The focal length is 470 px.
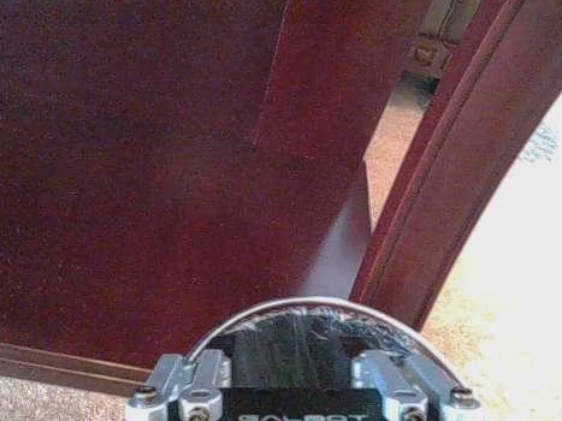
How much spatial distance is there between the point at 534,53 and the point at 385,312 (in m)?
0.25

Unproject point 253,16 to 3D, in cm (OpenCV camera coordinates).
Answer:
(-3.9, -27.0, 66.9)

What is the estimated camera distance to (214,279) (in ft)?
1.94

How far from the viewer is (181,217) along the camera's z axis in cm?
65.4

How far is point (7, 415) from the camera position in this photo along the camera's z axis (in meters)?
0.49

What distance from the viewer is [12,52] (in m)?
0.72

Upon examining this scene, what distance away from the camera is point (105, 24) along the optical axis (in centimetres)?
68.9

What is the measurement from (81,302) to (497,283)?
674 mm

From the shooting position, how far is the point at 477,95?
32.9 centimetres

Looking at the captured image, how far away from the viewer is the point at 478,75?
0.32 metres

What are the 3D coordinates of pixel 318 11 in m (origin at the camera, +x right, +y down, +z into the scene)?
(0.050, -0.270, 0.657)

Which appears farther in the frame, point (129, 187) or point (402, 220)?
point (129, 187)

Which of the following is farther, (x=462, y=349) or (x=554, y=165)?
(x=554, y=165)

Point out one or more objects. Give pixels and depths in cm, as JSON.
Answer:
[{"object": "trash bin", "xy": [288, 337], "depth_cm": 34.4}]

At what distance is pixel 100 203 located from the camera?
0.64m

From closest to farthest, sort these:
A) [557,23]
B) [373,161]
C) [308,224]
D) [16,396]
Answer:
1. [557,23]
2. [16,396]
3. [308,224]
4. [373,161]

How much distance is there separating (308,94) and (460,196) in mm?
405

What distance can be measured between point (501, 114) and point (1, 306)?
0.52 meters
